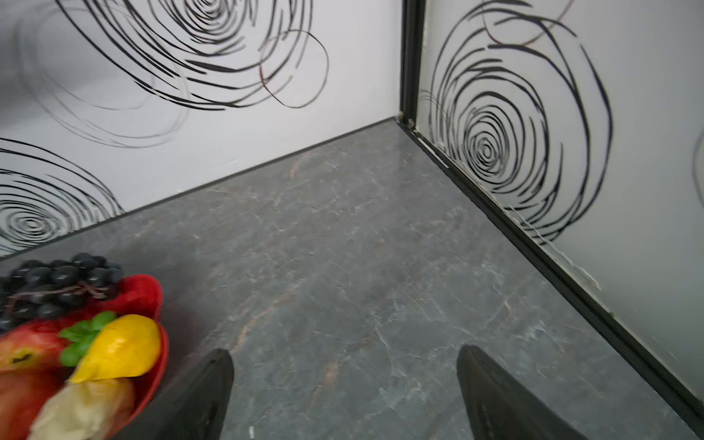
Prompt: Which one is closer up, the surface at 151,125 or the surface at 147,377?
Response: surface at 147,377

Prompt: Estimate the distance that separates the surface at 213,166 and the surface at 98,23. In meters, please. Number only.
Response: 0.232

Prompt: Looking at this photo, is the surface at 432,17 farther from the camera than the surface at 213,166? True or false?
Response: False.

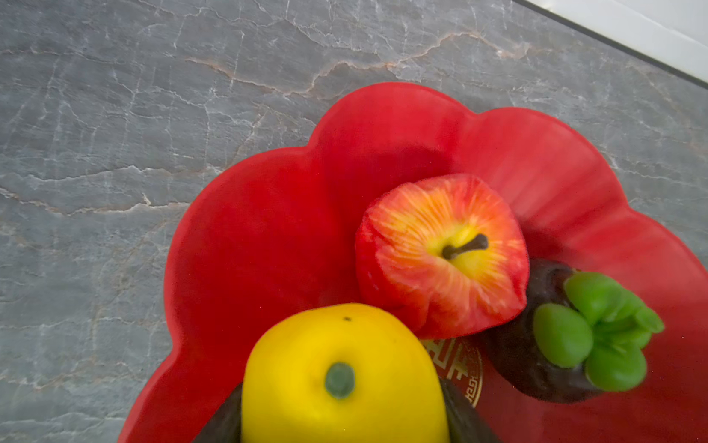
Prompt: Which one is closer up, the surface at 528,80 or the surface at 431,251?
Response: surface at 431,251

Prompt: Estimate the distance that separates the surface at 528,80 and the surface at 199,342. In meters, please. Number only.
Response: 0.278

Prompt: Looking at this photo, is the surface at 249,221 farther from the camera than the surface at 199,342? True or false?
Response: True.

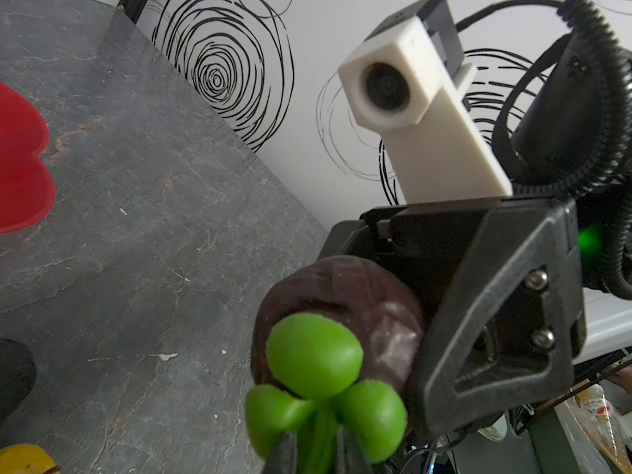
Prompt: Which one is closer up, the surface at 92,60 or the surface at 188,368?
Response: surface at 188,368

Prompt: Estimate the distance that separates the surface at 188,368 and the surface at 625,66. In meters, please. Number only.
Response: 0.326

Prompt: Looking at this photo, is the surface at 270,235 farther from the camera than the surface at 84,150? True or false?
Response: True.

